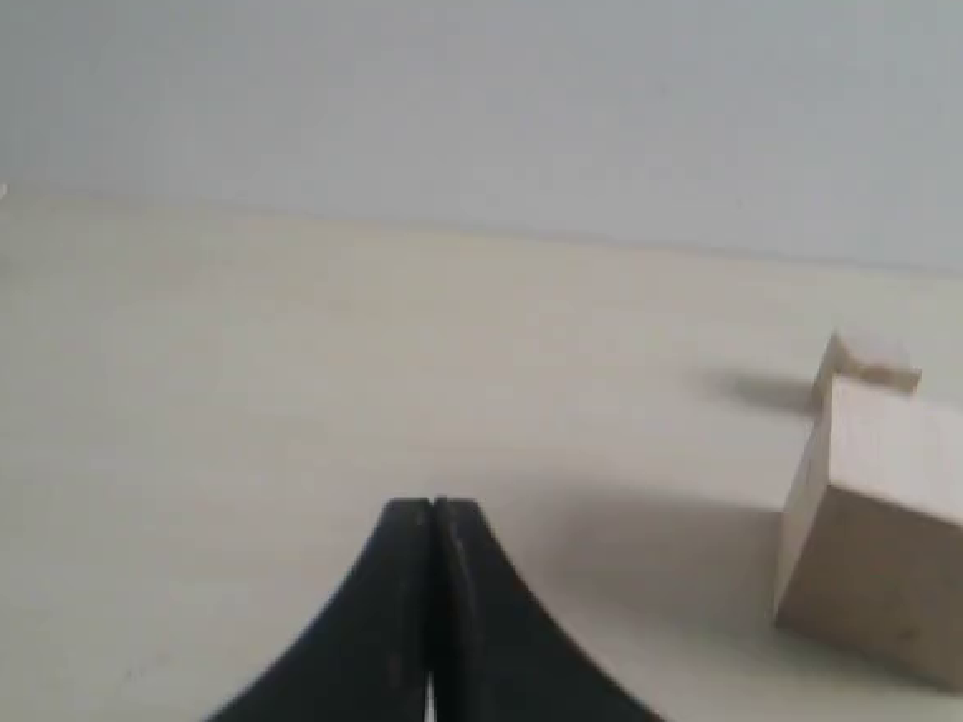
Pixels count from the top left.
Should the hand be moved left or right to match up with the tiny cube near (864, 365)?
right
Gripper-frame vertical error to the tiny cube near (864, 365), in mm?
108 down
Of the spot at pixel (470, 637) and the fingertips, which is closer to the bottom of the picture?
the spot at pixel (470, 637)
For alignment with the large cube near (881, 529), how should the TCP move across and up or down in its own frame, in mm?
171 to the right, then 106 down
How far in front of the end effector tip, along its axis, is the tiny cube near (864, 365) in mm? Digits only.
340
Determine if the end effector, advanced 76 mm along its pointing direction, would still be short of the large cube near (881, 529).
yes
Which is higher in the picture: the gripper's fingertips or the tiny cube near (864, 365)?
the tiny cube near (864, 365)
